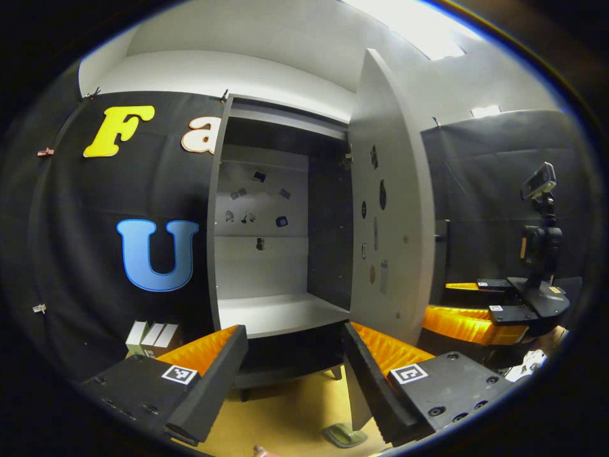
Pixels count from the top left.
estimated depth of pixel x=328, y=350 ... 0.566 m
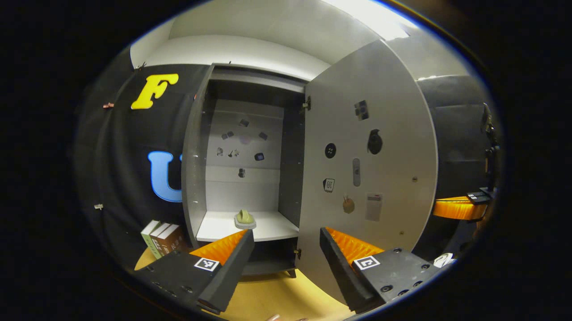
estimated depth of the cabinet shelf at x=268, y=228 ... 0.469 m
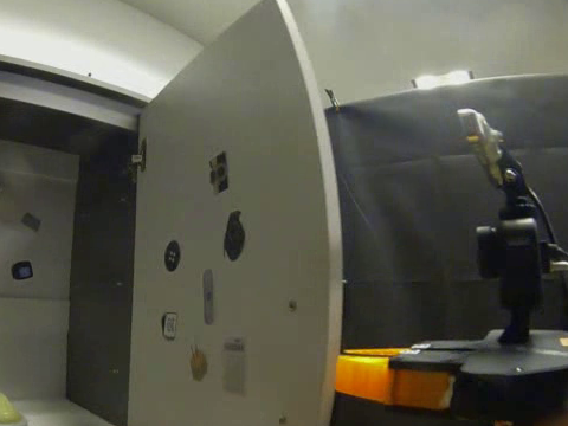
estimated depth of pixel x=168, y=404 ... 0.395 m
